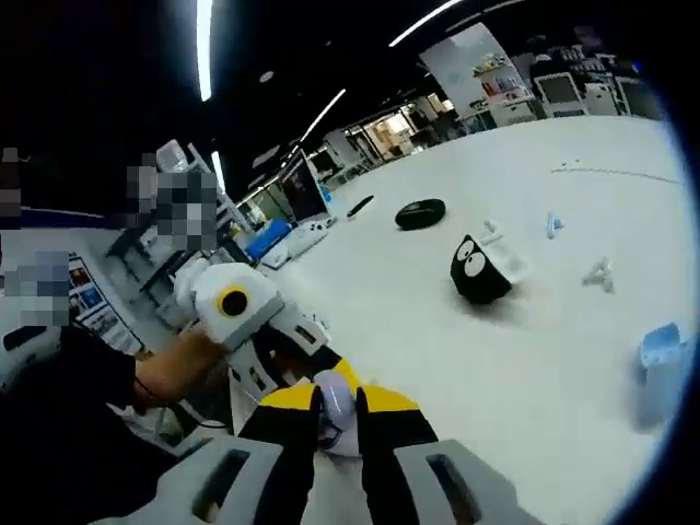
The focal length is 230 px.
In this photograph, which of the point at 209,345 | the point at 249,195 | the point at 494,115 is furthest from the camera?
the point at 249,195

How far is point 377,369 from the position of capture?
7.15 inches

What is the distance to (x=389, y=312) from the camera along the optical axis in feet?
0.762

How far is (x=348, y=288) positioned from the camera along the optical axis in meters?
0.324

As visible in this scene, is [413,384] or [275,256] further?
[275,256]

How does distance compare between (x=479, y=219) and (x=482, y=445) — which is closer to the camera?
(x=482, y=445)

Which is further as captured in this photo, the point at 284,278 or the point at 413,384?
the point at 284,278

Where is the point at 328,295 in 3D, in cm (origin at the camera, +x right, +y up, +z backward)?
(-1.8, -2.8, -33.9)

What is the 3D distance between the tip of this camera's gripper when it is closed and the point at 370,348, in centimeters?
8.1

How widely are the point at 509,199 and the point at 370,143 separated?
19.375 feet

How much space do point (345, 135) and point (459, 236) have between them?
5971 millimetres

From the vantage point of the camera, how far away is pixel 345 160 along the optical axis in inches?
210.58

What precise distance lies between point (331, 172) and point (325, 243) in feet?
18.385

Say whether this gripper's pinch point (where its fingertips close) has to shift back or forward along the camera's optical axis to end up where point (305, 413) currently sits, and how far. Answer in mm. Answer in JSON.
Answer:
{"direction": "back", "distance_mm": 50}

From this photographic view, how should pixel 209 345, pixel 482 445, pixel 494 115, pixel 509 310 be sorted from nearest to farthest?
pixel 482 445 → pixel 509 310 → pixel 209 345 → pixel 494 115

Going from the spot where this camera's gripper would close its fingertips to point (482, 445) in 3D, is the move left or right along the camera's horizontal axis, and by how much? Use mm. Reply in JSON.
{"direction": "right", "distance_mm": 68}

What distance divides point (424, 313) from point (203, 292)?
0.627 feet

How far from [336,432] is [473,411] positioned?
8.4 centimetres

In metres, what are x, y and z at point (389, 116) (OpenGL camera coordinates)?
(1.232, 4.057, -4.703)

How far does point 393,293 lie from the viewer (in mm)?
254

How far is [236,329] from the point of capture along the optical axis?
0.177 meters

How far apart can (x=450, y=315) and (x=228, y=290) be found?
0.183 metres

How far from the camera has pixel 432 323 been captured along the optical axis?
18.6cm

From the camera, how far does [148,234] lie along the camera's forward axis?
2698 mm

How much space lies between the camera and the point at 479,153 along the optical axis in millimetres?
484

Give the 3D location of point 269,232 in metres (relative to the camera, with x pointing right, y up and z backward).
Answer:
(-0.383, 0.241, -1.184)

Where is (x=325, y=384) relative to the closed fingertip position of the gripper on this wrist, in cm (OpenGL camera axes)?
(-2.1, -1.0, -0.2)
